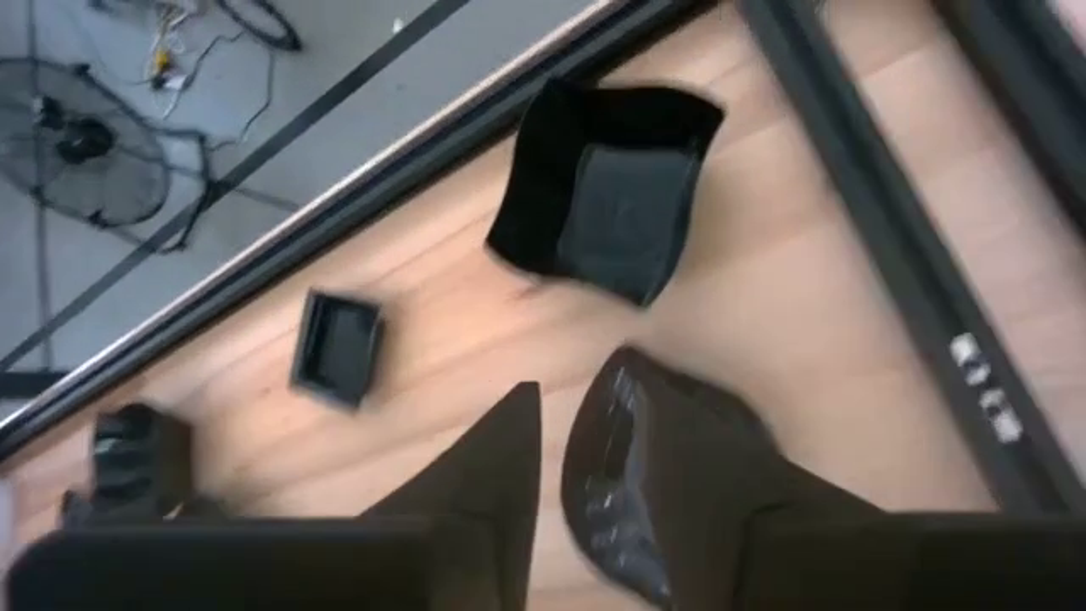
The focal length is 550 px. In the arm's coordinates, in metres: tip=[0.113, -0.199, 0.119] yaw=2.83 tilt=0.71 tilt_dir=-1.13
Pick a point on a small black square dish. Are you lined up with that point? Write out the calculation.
Small black square dish: at (589, 228)
Where the gripper would land if it went straight down: (719, 395)
Error right in the picture ≈ -0.059 m
Error up in the picture ≈ 0.077 m
Picture right, in the arm's axes = (cos(yaw), sin(yaw)) = (cos(2.83), sin(2.83)) = (-0.952, 0.307)
Picture up, in the arm's axes = (-sin(yaw), cos(yaw)) = (-0.307, -0.952)
Move = error right · picture right + error up · picture up = -0.059 · (-0.952, 0.307) + 0.077 · (-0.307, -0.952) = (0.033, -0.091) m
Goal = tip + move = (0.113, -0.199) + (0.033, -0.091) = (0.146, -0.290) m
Distance to move = √(0.033² + (-0.091)²) = 0.097 m
Lined up (within 0.02 m)? 0.097 ≥ 0.02, so no
